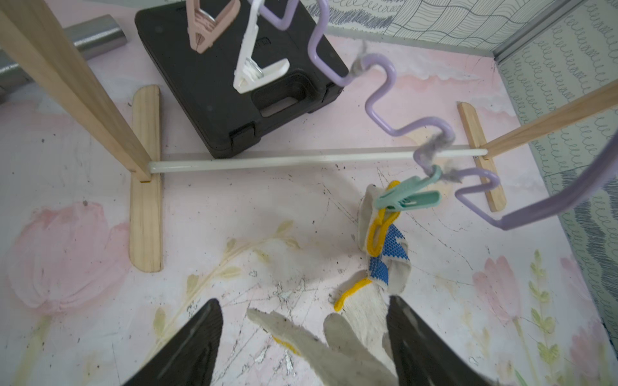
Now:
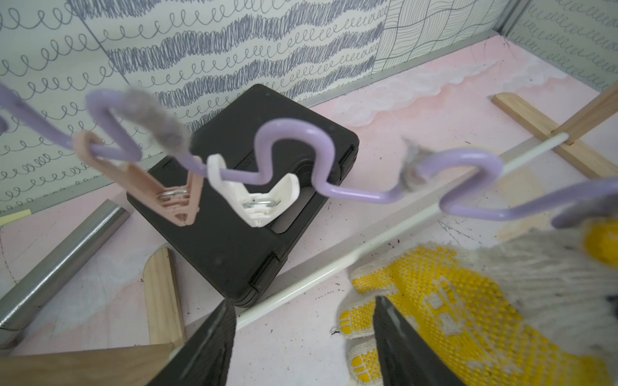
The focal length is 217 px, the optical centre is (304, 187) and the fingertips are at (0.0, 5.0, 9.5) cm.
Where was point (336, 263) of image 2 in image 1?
[294, 158]
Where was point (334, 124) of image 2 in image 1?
[336, 54]
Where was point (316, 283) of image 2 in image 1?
[275, 164]
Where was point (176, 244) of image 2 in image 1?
[172, 80]
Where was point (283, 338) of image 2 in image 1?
[238, 192]
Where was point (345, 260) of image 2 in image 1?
[302, 158]
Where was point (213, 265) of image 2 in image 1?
[204, 109]
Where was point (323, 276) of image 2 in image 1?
[281, 162]
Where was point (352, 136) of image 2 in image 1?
[344, 69]
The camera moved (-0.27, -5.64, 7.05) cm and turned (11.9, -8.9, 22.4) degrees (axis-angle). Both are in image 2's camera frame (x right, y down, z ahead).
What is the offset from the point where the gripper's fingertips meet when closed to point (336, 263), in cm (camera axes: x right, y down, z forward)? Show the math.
Same point in image 1: (294, 158)
Lens distortion: small, but non-square pixels can throw off triangulation
Depth by eye ≈ 24.1 cm
Right of the camera ≈ 3.5 cm
Down from the camera ≈ 7.9 cm
Offset = (right, down, depth) − fingertips = (3.5, 7.9, 24.1) − (0.0, 5.0, 9.5) = (3.5, 2.9, 14.6) cm
If I closed now, would that point be between the fingertips? no
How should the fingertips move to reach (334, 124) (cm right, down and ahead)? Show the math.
Same point in image 1: (336, 54)
Lens distortion: small, but non-square pixels can throw off triangulation
Depth by eye ≈ 28.7 cm
Right of the camera ≈ 4.0 cm
Down from the camera ≈ -7.9 cm
Offset = (right, down, depth) − fingertips = (4.0, -7.9, 28.7) − (0.0, 5.0, 9.5) = (4.0, -12.9, 19.2) cm
If I closed now, would that point be between the fingertips? no
